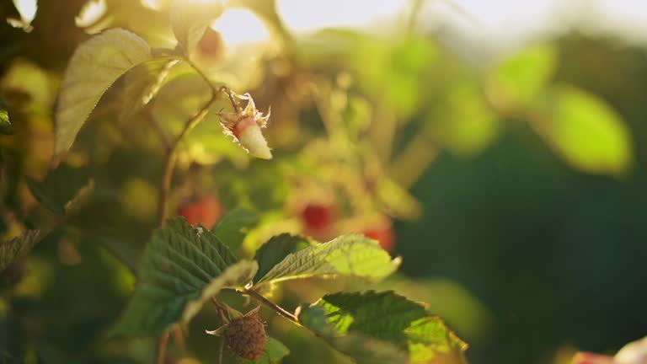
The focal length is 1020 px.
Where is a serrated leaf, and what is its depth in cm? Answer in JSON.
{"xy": [179, 278], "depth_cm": 34.0}
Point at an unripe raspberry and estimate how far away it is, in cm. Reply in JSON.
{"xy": [246, 337], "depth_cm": 37.0}
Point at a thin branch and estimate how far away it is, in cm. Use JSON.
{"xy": [176, 144], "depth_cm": 41.3}
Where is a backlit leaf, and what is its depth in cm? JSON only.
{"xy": [336, 261], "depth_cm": 36.5}
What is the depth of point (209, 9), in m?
0.378
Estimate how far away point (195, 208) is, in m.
0.564
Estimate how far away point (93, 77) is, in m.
0.359
